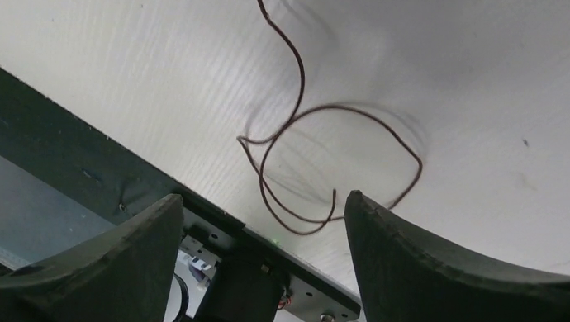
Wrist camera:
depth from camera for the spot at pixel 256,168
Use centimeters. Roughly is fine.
23 centimeters
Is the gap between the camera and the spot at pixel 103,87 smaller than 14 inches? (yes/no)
yes
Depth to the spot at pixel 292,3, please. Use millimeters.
153 millimeters
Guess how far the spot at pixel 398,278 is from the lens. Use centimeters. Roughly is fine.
9 centimeters
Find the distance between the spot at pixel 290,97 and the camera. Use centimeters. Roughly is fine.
19 centimeters
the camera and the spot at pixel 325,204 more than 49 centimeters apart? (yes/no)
no
